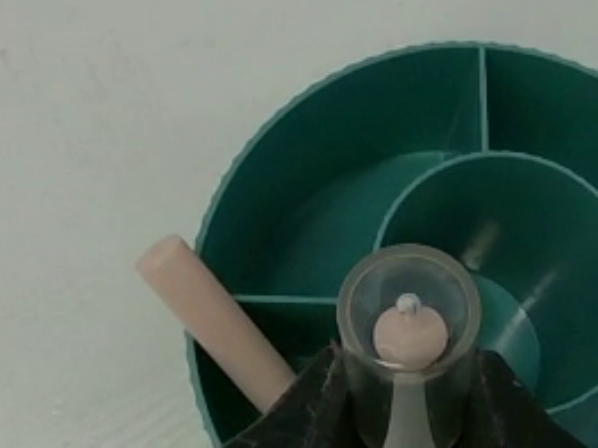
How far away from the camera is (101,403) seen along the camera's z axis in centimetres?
30.4

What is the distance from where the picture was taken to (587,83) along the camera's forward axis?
0.241 meters

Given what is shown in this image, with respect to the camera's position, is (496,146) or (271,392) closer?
(271,392)

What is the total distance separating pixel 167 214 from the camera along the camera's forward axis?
32.5cm

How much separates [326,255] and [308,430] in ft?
0.617

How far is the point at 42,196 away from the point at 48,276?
0.097 ft

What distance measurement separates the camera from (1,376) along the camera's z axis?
12.09 inches

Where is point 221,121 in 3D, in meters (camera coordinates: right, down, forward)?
(-0.028, -0.038, 0.338)

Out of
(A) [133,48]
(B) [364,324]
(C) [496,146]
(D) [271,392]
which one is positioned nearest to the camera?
(B) [364,324]

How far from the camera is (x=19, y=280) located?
1.043ft

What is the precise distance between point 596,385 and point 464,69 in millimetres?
99

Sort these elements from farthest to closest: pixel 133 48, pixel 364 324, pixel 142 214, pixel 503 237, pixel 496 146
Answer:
pixel 133 48 > pixel 142 214 > pixel 496 146 > pixel 503 237 > pixel 364 324

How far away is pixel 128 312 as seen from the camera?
1.030ft

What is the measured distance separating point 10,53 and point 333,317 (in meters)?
0.188

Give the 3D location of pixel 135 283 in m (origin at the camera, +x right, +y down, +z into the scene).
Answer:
(-0.055, 0.021, 0.317)

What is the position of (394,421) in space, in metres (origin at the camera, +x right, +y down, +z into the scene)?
(0.013, 0.026, 0.118)

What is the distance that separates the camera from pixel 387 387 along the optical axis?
110mm

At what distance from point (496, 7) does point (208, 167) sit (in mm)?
131

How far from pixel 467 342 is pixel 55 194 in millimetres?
246

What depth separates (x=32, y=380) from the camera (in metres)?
0.307

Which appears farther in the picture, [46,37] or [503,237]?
[46,37]

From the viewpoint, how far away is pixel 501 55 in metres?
0.241

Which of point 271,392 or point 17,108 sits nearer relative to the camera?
point 271,392
